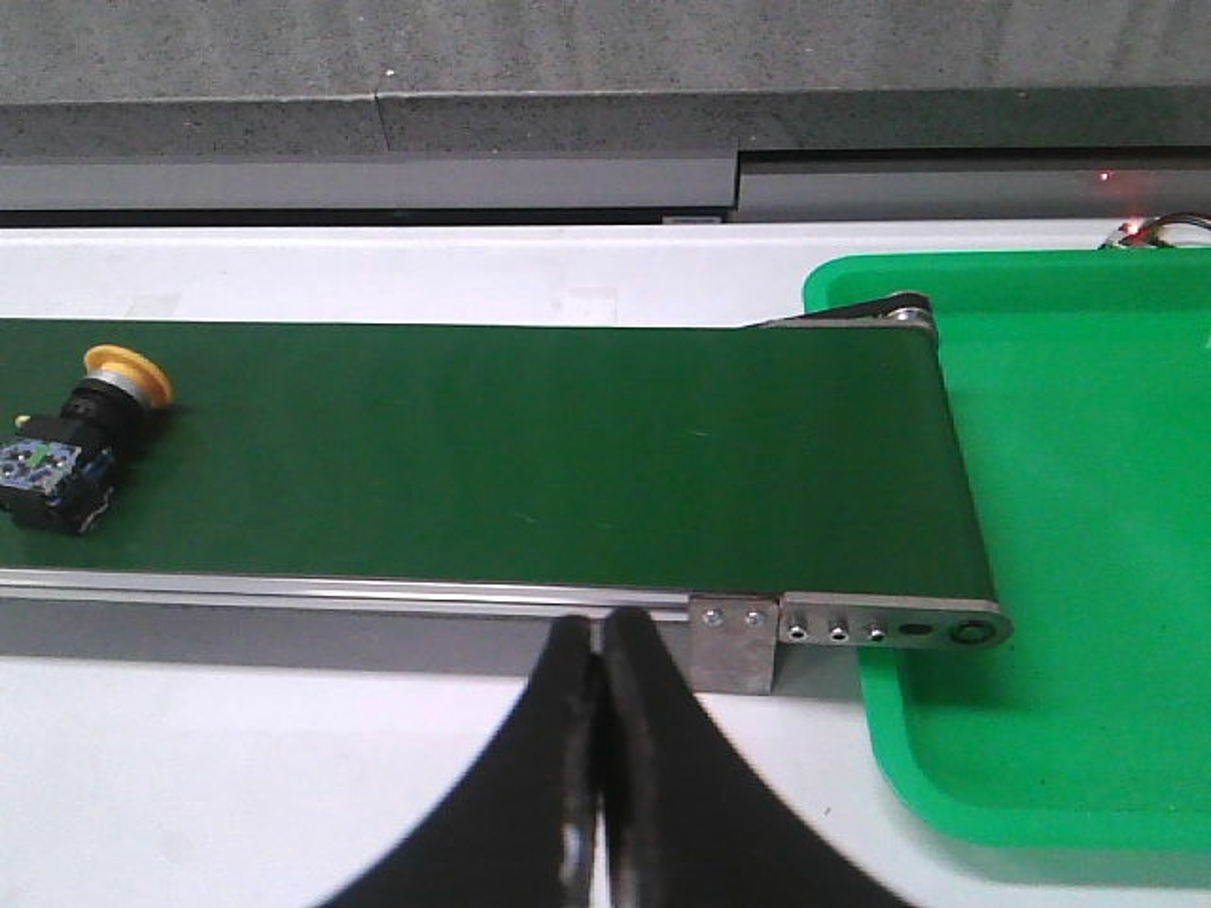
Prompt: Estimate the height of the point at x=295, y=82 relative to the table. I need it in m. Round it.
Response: 0.09 metres

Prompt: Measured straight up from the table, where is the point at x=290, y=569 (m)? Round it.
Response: 0.07 metres

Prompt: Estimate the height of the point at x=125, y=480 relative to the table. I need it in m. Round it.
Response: 0.07 metres

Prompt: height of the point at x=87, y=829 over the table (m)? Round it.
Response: 0.00 metres

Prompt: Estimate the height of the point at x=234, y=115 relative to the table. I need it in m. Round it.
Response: 0.08 metres

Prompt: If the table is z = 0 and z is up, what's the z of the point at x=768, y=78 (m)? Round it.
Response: 0.09 metres

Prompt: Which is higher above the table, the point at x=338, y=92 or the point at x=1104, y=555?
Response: The point at x=338, y=92

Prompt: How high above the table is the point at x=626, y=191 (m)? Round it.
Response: 0.02 metres

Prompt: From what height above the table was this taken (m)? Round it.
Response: 0.35 metres

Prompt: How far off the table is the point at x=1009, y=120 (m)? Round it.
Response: 0.07 metres

